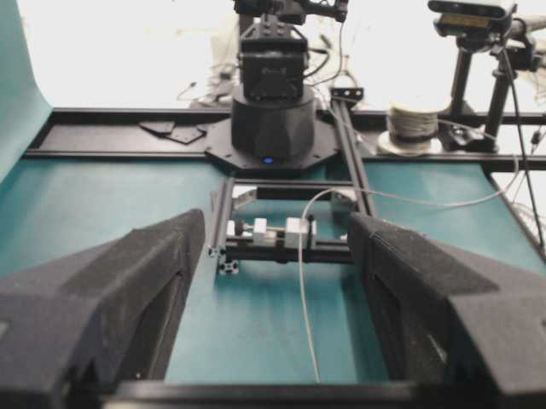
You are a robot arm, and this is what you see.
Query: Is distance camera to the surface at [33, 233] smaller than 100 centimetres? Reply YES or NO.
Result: YES
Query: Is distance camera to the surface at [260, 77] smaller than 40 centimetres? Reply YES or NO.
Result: NO
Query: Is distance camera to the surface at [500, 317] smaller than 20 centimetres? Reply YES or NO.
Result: YES
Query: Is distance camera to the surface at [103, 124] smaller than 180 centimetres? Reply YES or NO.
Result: YES
